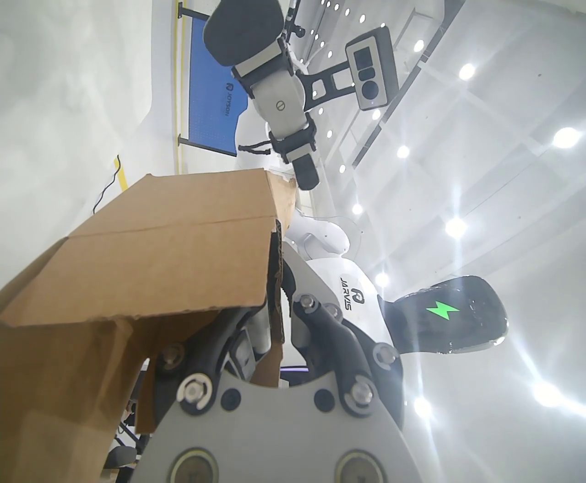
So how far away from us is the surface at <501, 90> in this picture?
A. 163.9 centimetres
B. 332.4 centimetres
B
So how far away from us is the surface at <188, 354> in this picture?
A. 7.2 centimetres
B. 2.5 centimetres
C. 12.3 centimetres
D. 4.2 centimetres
A
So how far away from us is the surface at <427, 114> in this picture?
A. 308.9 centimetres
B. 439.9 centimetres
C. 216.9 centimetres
B
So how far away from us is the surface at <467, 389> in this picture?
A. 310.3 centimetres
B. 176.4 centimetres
A
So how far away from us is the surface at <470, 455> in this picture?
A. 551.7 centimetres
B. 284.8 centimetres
B
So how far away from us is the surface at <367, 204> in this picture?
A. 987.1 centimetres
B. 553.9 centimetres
B
